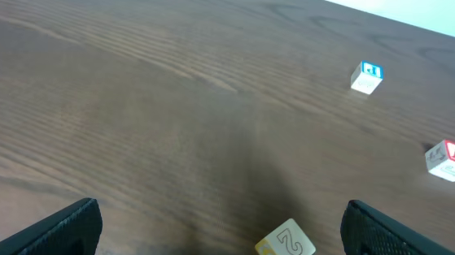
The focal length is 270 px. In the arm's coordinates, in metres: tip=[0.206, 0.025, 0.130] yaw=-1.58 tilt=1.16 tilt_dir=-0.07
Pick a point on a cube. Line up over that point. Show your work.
Cube: pixel (368, 74)
Going straight down, the gripper lands: below the picture
Offset right in the picture ≈ 0.220 m
Offset up in the picture ≈ 0.242 m
Picture right, in the arm's axes = (cos(yaw), sin(yaw)) = (cos(-1.58), sin(-1.58)) = (-0.009, -1.000)
Picture up, in the arm's axes = (-sin(yaw), cos(yaw)) = (1.000, -0.009)
Move = offset right * picture right + offset up * picture up = 0.220 * (-0.009, -1.000) + 0.242 * (1.000, -0.009) = (0.240, -0.222) m
New position = tip + move = (0.206, 0.025) + (0.240, -0.222) = (0.446, -0.197) m
Length of the move = sqrt(0.240^2 + (-0.222)^2) = 0.327 m
Lined up before moving (within 0.02 m)? 0.327 >= 0.02, so no
